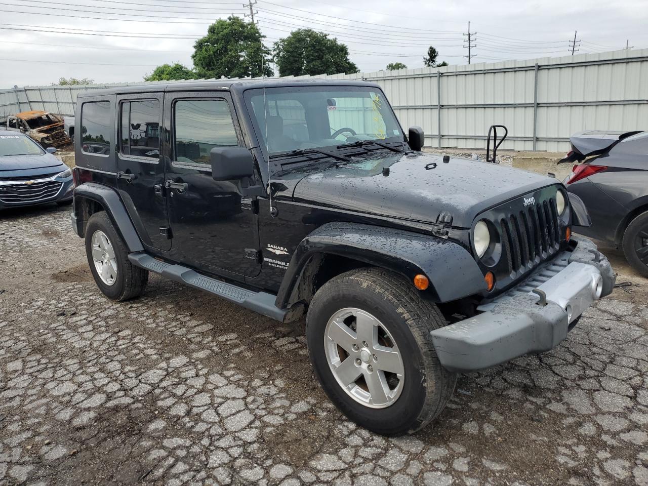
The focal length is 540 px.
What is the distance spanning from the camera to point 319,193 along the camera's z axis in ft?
10.4

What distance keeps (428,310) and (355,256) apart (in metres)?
0.46

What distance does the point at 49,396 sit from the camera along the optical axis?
3559 mm

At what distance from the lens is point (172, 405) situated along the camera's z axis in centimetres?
335

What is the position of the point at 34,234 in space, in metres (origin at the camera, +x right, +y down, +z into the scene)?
(-4.71, -0.14, 8.72)

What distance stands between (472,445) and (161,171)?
2.97 meters

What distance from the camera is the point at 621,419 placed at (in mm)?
2934

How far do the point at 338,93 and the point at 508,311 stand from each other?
2.29m

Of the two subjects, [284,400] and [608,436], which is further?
[284,400]

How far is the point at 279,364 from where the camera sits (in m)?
3.79

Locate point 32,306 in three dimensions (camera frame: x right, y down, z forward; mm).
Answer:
(-2895, 630, 5320)

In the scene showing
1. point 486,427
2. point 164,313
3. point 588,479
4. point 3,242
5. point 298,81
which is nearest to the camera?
point 588,479

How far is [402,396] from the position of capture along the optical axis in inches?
106

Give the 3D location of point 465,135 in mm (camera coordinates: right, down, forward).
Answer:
(3994, -3023, 15141)

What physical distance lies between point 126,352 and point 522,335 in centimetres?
299

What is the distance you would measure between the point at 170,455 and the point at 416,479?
1.29m

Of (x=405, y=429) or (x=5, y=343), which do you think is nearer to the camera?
(x=405, y=429)

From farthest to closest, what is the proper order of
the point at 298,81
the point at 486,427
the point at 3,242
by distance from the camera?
the point at 3,242 → the point at 298,81 → the point at 486,427

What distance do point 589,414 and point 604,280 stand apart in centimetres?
81

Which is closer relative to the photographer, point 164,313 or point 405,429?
point 405,429

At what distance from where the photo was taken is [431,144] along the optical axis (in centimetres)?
1595

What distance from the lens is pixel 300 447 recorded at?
2855mm

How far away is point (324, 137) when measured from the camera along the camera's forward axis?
12.6 feet
